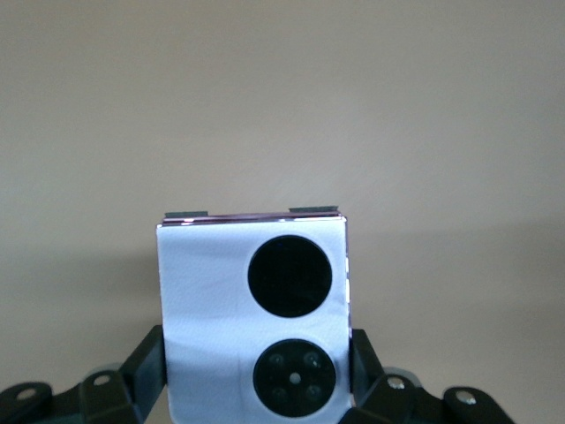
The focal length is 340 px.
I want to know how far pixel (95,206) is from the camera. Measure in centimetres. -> 26.3 cm
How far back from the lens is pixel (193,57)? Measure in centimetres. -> 27.3 cm
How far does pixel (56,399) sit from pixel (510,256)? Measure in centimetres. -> 31.3 cm
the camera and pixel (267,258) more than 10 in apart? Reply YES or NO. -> NO
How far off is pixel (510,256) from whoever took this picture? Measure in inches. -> 11.1 in
